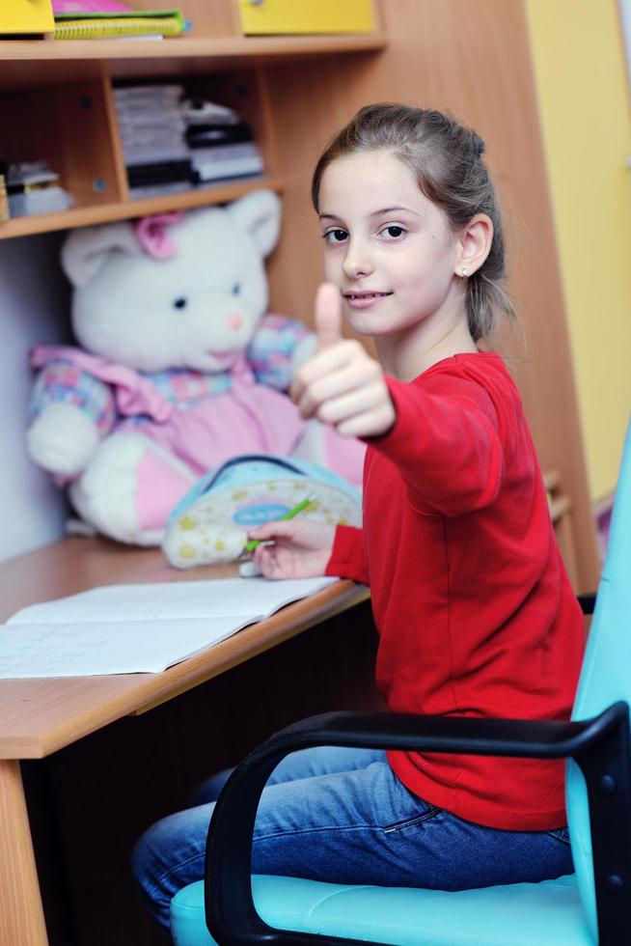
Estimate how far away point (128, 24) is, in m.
2.567
